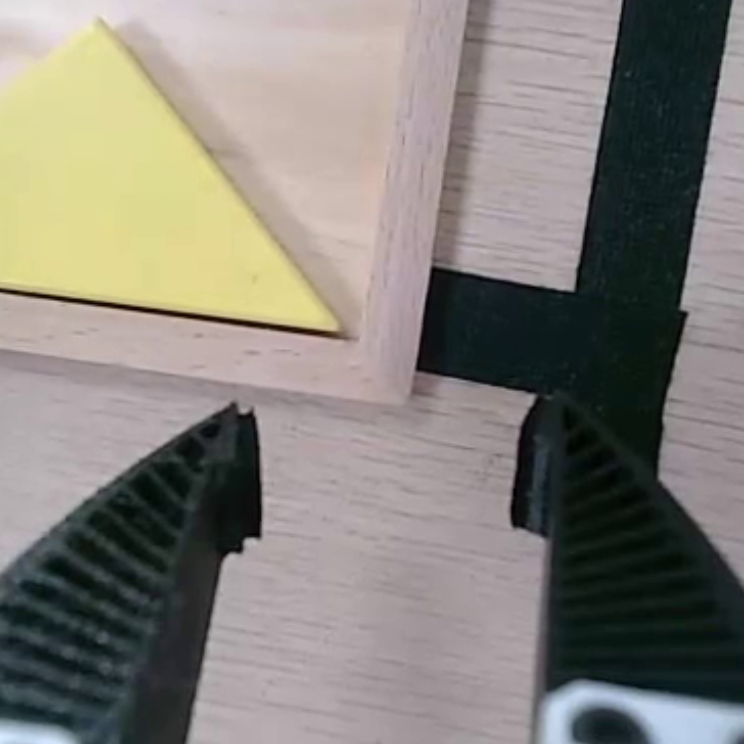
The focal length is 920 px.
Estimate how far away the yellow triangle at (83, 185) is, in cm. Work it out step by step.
Physical size ≈ 4.7 cm
Edge pixels: (69, 296), (104, 27)
Size in pixels = √((104 - 69)² + (296 - 27)²) = 271 px
Distance = focal length × physical size / size in pixels = 920 × 4.7 / 271 = 16.0 cm
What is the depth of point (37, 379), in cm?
17.1
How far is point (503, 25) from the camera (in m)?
0.166
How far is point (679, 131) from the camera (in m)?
0.164
